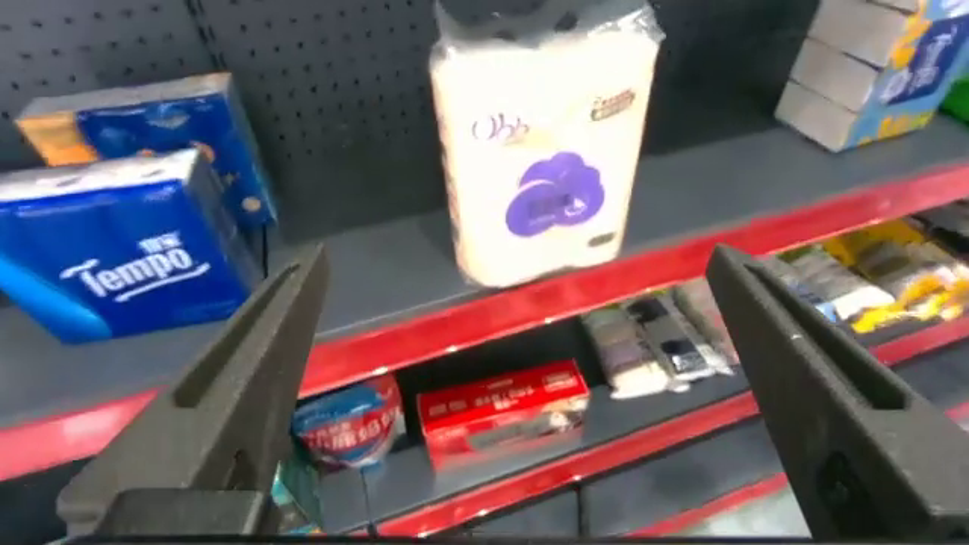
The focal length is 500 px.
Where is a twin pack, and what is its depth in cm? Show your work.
Position in the image: (539, 152)
Opposite edges: (441, 143), (641, 143)
Apparent size = 641 - 441 = 200 px
Physical size: about 15.7 cm
Depth = focal length * physical size / apparent size = 500 * 15.7 / 200 = 39.2 cm
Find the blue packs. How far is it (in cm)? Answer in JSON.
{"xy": [112, 273], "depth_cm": 37.3}
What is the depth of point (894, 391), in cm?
7.8
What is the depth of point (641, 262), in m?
0.47
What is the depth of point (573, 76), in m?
0.33
